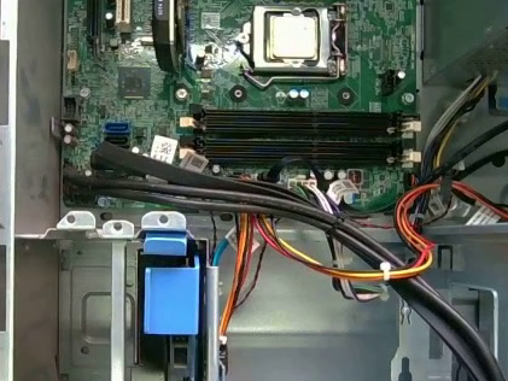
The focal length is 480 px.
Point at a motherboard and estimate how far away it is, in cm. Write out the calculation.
Position in the image: (220, 58)
Opposite edges: (63, 77), (415, 77)
Size in the image = 415 - 63 = 352 px
Real size ≈ 24.7 cm
Depth = focal length · real size / size in the image = 480 · 24.7 / 352 = 33.7 cm
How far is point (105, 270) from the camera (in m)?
0.34
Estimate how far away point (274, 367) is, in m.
0.34
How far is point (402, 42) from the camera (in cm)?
33.4
